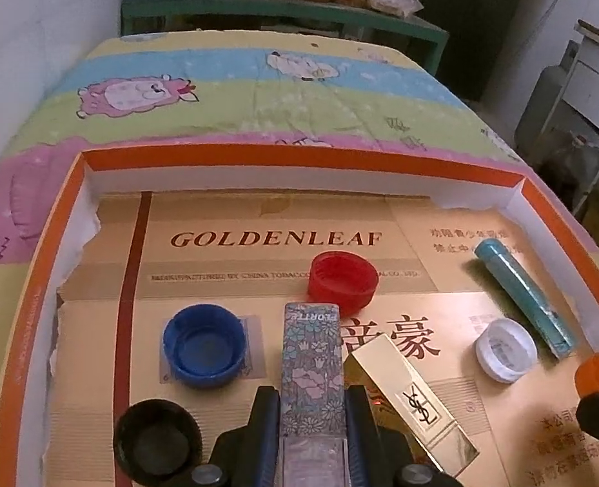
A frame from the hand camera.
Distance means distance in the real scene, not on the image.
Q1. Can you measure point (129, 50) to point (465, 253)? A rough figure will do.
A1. 477 millimeters

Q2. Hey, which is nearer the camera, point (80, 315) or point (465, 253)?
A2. Point (80, 315)

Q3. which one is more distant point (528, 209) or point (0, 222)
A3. Point (528, 209)

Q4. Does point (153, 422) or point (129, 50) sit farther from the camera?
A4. Point (129, 50)

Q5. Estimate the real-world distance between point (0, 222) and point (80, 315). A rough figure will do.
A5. 109 millimeters

